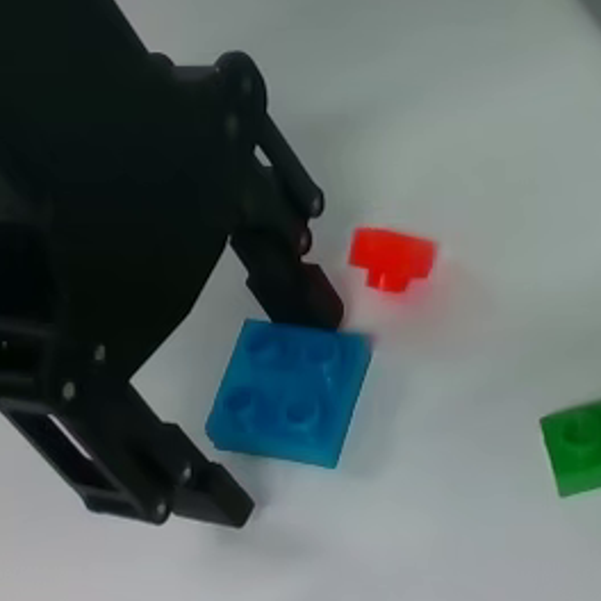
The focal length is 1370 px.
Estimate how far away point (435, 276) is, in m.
0.34
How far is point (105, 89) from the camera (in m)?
0.24
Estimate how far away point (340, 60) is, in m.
0.39
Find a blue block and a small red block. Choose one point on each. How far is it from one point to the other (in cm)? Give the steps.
Blue block: at (292, 381), depth: about 31.9 cm
Small red block: at (397, 260), depth: about 33.1 cm
Offset across the image: about 3.7 cm
Depth offset = 33.1 - 31.9 = 1.2 cm
Distance = sqrt(offset across the image^2 + depth offset^2) = sqrt(3.7^2 + 1.2^2) = 3.9 cm
